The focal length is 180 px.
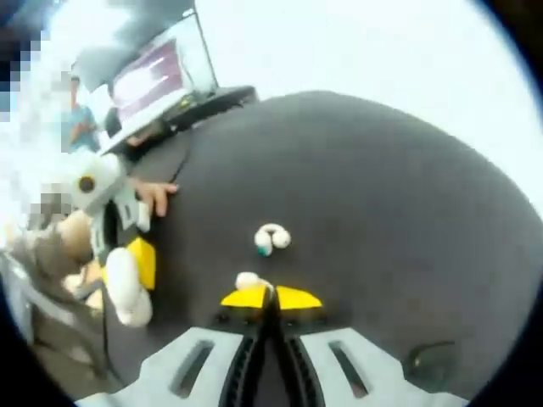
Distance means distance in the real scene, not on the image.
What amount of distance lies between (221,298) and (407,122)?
43.9 cm

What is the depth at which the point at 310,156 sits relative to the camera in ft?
0.76

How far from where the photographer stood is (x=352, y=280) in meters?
0.11

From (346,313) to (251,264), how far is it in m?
0.08

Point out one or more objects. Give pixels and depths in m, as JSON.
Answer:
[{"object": "laptop", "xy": [170, 72], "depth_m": 0.409}]

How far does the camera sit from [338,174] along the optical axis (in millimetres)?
194

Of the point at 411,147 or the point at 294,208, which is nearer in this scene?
the point at 294,208

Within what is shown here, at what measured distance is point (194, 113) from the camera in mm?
981

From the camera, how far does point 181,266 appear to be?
0.15m

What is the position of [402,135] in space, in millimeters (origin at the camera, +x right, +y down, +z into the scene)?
(230, -120, 237)

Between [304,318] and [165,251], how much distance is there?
161mm

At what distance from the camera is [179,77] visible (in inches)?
16.64

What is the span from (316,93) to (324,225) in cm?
56.2

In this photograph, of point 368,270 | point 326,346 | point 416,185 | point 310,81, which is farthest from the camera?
point 310,81

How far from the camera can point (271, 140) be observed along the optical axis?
0.957ft

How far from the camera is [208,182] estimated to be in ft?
0.78

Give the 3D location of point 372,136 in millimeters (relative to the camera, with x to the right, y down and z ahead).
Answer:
(164, -111, 246)

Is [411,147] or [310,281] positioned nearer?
[310,281]
